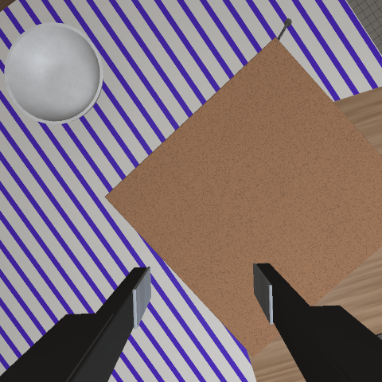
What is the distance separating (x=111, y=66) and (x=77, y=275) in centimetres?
23.4

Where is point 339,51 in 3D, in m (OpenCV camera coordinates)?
(0.159, -0.149, 0.202)

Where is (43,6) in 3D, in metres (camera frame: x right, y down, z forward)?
(-0.157, -0.198, 0.221)

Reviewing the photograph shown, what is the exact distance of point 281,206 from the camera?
18.4 cm

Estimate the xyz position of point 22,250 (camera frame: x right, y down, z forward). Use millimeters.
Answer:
(-188, 67, 233)

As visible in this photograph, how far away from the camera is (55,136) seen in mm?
225

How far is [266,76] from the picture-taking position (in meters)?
0.180

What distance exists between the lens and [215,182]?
187 mm

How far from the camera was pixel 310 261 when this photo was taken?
18.4 centimetres

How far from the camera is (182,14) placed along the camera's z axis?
21.1 centimetres

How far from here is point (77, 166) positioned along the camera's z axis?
22.5 centimetres

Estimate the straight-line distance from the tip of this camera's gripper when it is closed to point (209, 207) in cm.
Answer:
7.0

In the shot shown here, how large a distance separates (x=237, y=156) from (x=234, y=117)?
37 mm

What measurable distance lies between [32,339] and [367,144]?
412mm

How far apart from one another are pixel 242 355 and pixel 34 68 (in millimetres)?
384

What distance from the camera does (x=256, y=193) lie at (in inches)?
7.27

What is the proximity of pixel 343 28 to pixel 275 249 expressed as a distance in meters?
0.243

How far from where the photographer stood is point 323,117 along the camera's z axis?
0.584 ft

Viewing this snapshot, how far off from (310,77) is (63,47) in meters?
0.248
